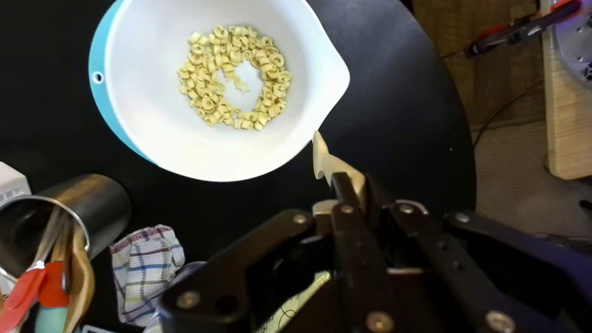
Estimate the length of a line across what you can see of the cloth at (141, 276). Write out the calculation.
True span ≈ 12.1 cm
Edges: (115, 280), (175, 272)
Span in the image = sqrt((175 - 115)^2 + (280 - 272)^2) = 61 px
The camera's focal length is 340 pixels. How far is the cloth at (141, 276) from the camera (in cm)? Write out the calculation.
Depth = focal length * true span / span in the image = 340 * 12.1 / 61 = 67.4 cm
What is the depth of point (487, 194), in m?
1.499
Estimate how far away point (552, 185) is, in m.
1.490
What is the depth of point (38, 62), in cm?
57.9
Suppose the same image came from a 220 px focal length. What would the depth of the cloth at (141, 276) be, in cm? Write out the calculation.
Depth = focal length * true span / span in the image = 220 * 12.1 / 61 = 43.6 cm
